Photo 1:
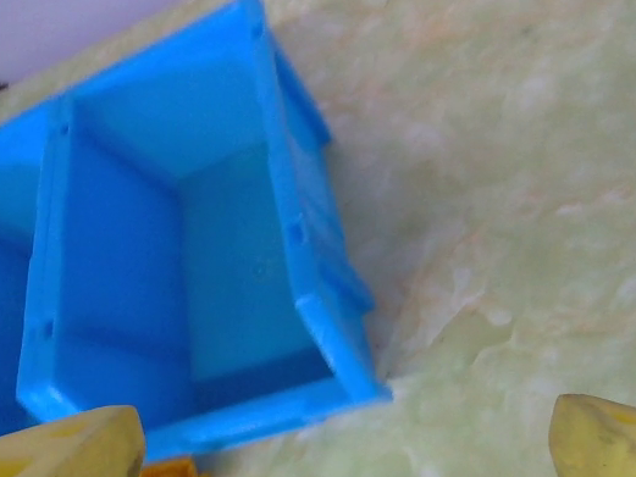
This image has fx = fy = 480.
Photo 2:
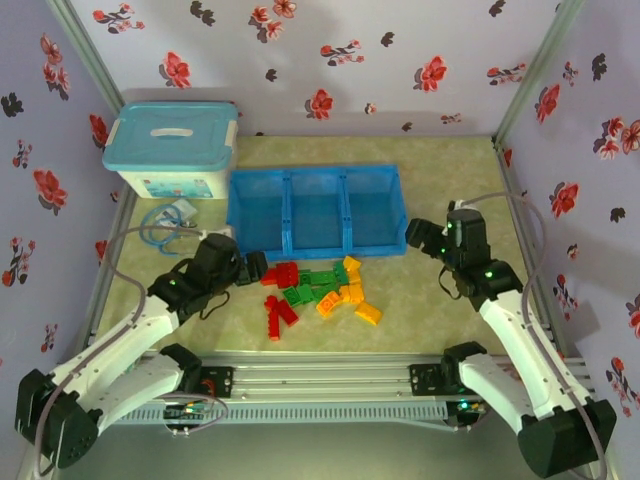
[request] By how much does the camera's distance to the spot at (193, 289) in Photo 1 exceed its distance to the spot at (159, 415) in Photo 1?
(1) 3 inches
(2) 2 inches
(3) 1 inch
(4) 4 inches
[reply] 1
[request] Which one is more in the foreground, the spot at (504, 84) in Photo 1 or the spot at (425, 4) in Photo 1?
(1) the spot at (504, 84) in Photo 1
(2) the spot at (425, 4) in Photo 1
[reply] 1
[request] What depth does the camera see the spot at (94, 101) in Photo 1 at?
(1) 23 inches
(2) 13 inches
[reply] 2
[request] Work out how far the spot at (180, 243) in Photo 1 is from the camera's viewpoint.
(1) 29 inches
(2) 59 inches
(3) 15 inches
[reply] 3
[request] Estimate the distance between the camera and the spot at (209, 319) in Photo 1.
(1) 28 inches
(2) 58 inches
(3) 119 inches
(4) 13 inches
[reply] 4
